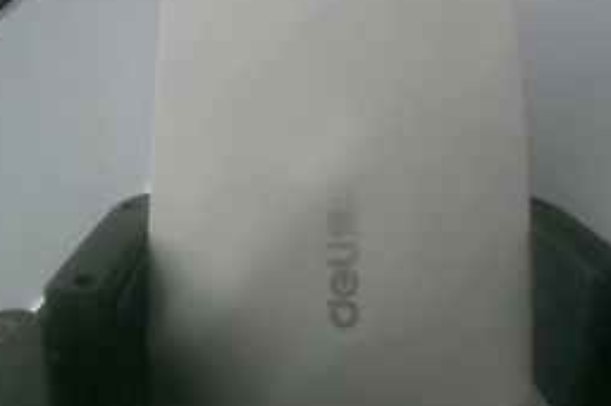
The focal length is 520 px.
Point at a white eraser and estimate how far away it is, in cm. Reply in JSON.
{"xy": [340, 146], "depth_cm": 8.6}
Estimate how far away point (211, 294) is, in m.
0.084
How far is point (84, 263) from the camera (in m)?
0.077
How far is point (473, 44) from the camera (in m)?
0.089
